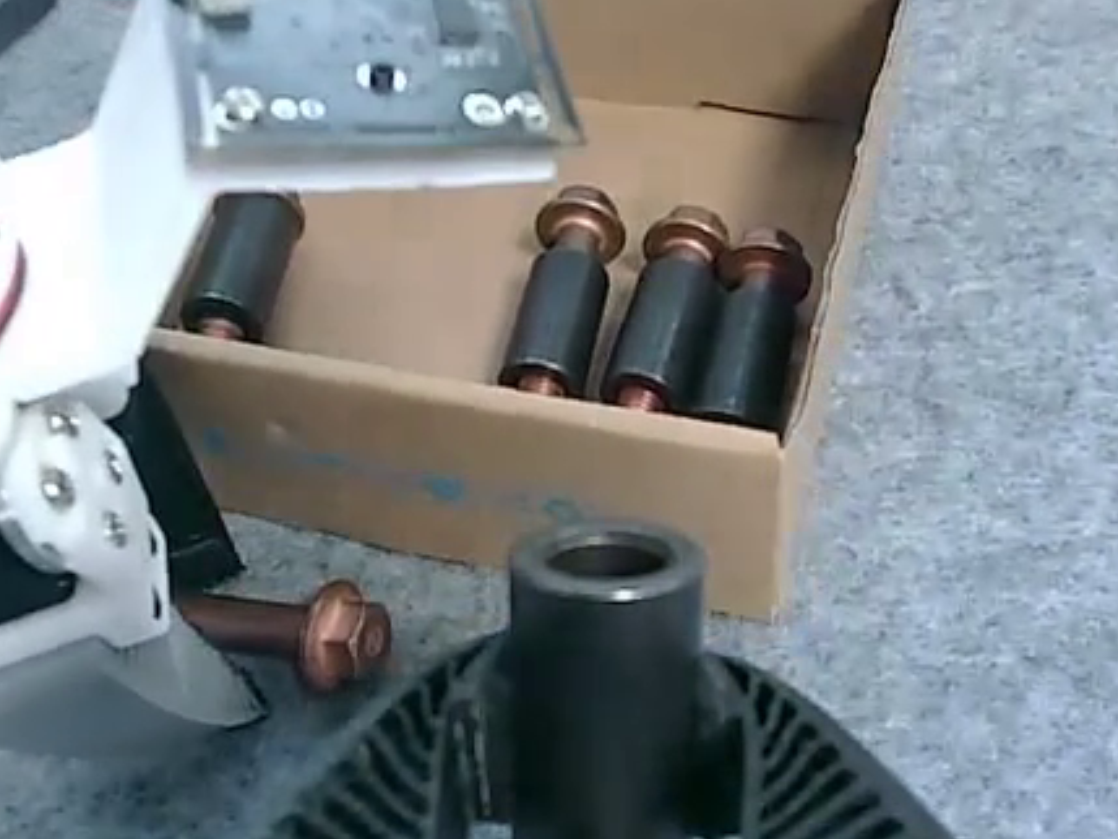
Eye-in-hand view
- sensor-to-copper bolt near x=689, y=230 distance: 25.9cm.
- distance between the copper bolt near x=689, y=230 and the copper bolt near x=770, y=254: 2.0cm.
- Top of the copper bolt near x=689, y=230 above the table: 2.0cm.
